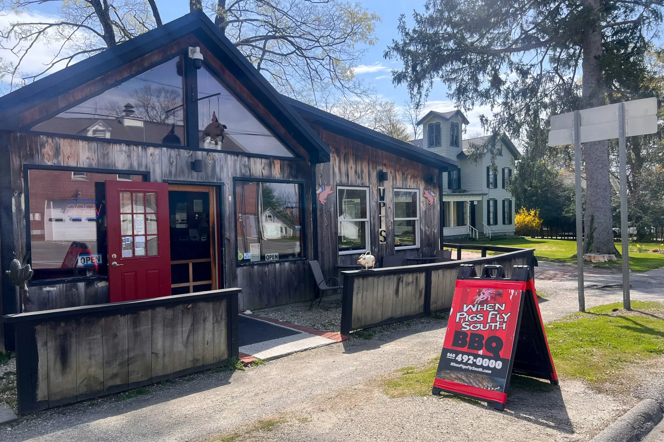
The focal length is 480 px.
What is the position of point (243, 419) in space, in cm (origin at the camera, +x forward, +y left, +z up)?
(395, 73, -165)

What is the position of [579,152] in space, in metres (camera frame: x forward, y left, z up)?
(7.37, -3.82, 1.06)

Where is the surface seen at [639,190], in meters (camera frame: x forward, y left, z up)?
(29.72, -19.21, 1.91)

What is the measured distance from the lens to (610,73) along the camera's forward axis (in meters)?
16.3

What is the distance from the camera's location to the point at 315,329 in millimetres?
7188

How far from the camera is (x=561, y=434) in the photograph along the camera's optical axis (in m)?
3.60

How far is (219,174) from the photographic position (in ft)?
26.3

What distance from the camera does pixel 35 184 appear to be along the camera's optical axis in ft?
20.2

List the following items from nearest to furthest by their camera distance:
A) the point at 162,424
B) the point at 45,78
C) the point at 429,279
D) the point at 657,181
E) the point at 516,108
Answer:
the point at 162,424 < the point at 45,78 < the point at 429,279 < the point at 516,108 < the point at 657,181

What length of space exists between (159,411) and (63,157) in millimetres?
3913

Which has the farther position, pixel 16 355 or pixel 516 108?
pixel 516 108

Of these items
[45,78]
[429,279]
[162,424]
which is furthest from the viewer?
[429,279]

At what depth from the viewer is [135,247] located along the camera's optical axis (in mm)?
6930

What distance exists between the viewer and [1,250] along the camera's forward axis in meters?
5.84

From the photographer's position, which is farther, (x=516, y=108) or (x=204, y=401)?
(x=516, y=108)

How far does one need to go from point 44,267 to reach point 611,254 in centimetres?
1753

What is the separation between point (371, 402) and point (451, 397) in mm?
735

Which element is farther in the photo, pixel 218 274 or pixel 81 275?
pixel 218 274

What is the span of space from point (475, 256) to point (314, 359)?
44.6ft

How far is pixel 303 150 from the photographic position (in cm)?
929

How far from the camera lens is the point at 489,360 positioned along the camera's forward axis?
4.25 m

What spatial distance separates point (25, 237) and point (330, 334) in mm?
4177

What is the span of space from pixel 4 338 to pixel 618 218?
35.2 metres
